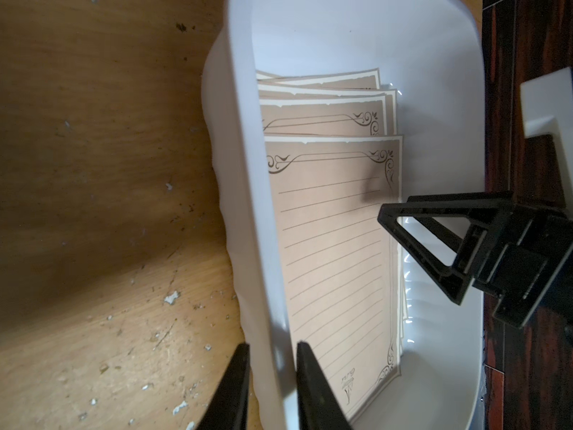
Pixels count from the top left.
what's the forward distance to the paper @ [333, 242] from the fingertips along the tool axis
That'd be 0.100 m.
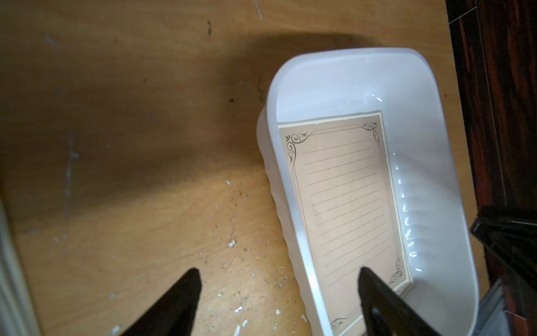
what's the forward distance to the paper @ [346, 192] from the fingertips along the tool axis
That'd be 0.146 m.
